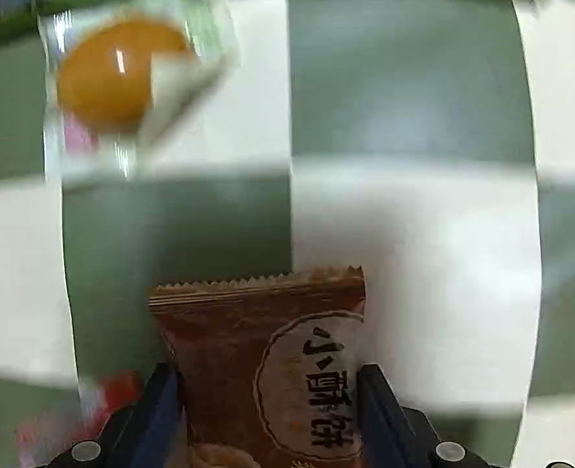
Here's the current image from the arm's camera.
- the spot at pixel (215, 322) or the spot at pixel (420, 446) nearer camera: The spot at pixel (420, 446)
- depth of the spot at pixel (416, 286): 12 centimetres
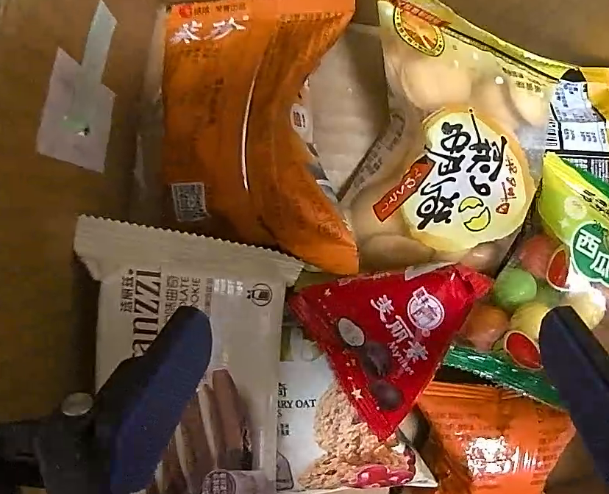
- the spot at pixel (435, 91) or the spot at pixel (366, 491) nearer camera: The spot at pixel (435, 91)
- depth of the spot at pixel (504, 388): 16 centimetres
